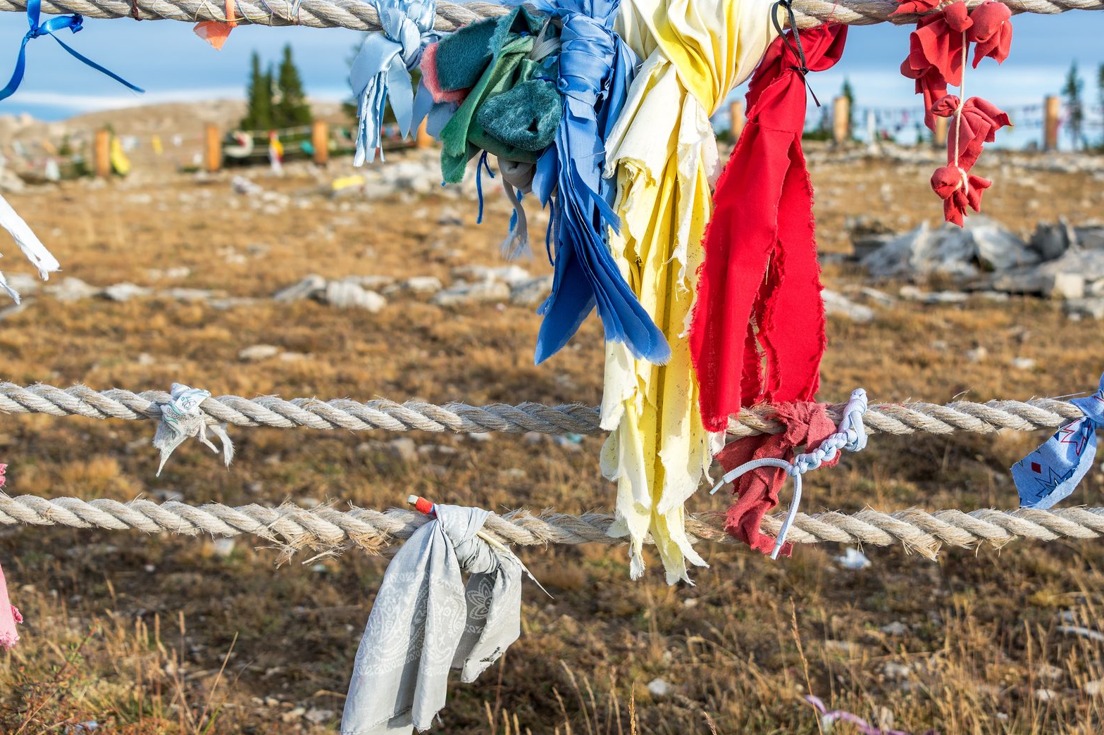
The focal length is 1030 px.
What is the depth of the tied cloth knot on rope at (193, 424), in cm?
226.4
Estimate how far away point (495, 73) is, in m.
1.914
